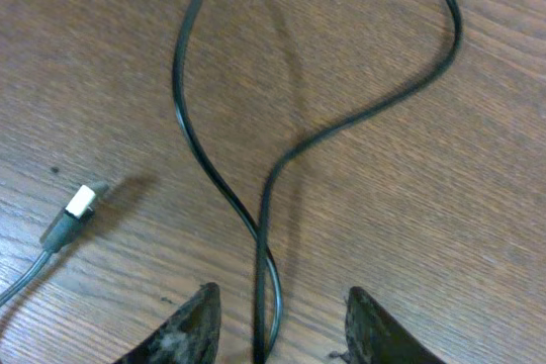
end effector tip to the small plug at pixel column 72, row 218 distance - 9.1 centimetres
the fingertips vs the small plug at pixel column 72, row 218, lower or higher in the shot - lower
